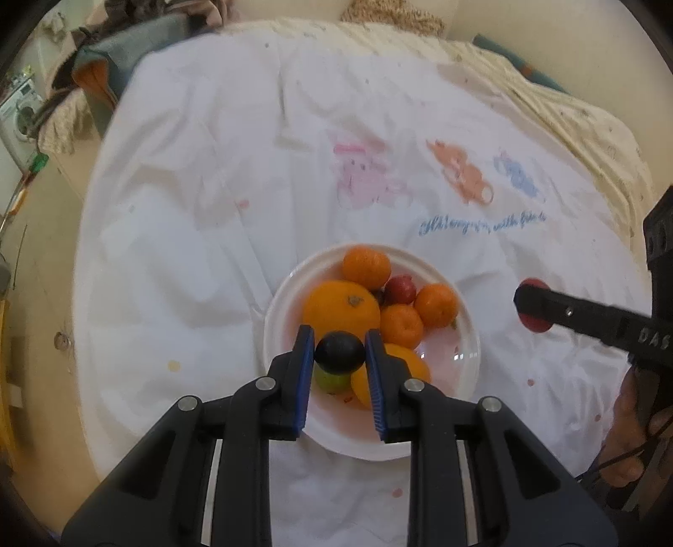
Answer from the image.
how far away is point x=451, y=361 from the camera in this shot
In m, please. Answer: 0.223 metres
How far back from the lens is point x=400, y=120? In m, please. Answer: 0.384 metres
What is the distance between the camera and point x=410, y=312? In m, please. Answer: 0.217 metres
